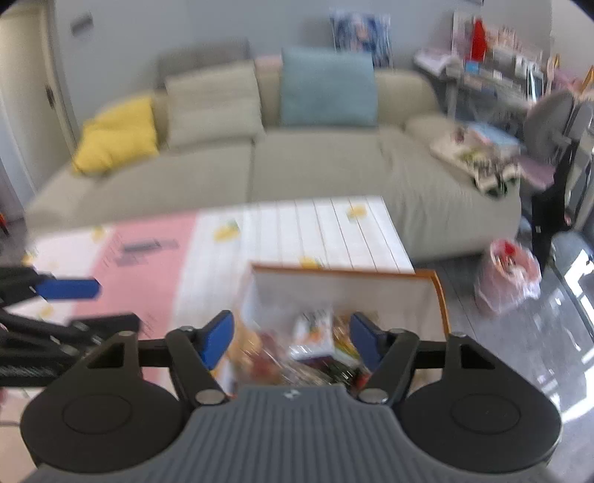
please estimate depth for the point at (400, 118)
[millimetres] A rough figure will do. Number only.
=> 1232
please estimate depth for the plastic bag @ (509, 279)
[millimetres] A rough figure will do. Number only.
=> 701
please estimate depth for the yellow cushion @ (118, 134)
[millimetres] A rough figure will do. Number only.
=> 1030
